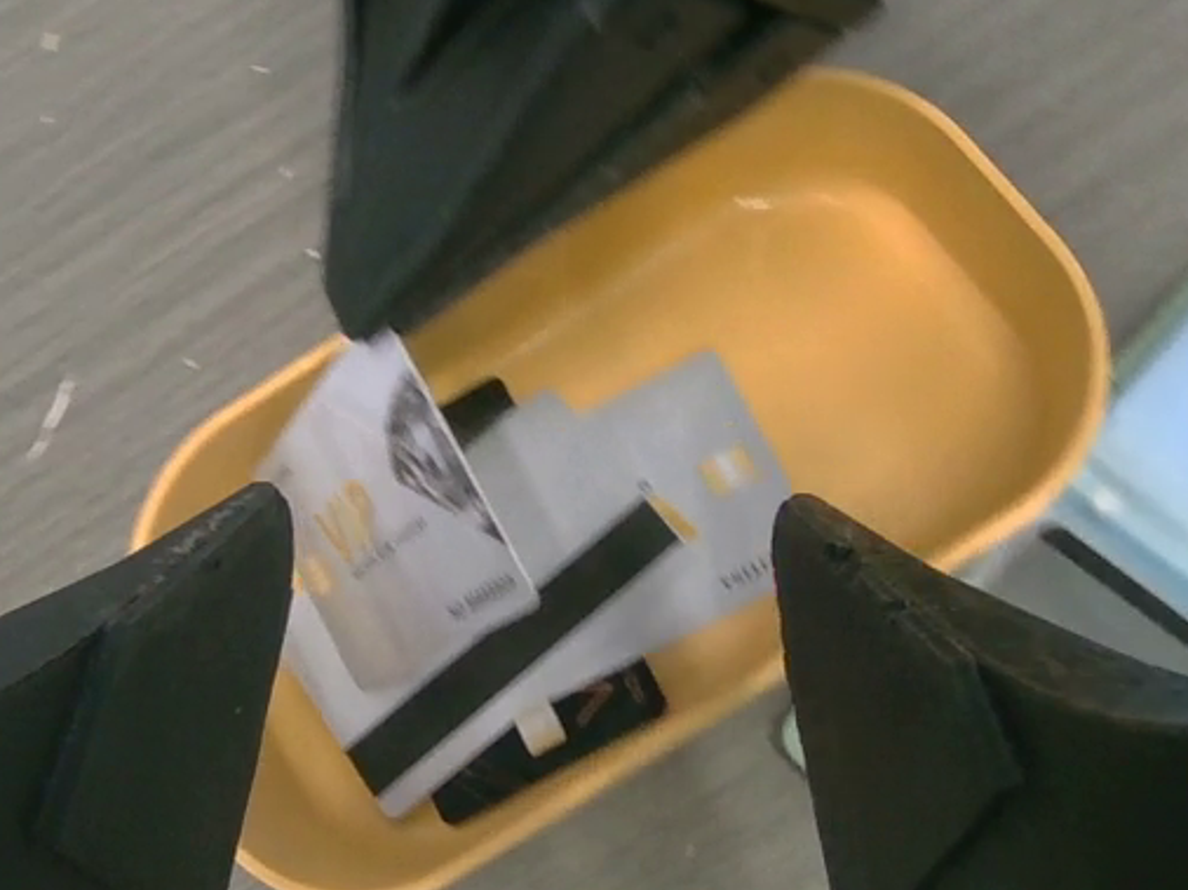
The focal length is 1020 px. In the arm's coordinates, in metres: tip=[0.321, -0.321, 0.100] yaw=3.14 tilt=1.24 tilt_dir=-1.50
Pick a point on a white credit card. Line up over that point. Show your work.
White credit card: pixel (412, 571)
Going straight down, the gripper lands at: (605, 599)
Offset right in the image ~ -0.026 m
Offset up in the image ~ -0.002 m
Image right, in the arm's axes = (cos(yaw), sin(yaw)) = (cos(3.14), sin(3.14)) = (-1.000, 0.002)
Image up, in the arm's axes = (-sin(yaw), cos(yaw)) = (-0.002, -1.000)
Move = offset right * image right + offset up * image up = -0.026 * (-1.000, 0.002) + (-0.002) * (-0.002, -1.000) = (0.026, 0.002) m
Goal = tip + move = (0.321, -0.321) + (0.026, 0.002) = (0.347, -0.319) m
Distance to move = sqrt(0.026**2 + 0.002**2) = 0.026 m
Already lined up (within 0.02 m)? 0.026 >= 0.02, so no
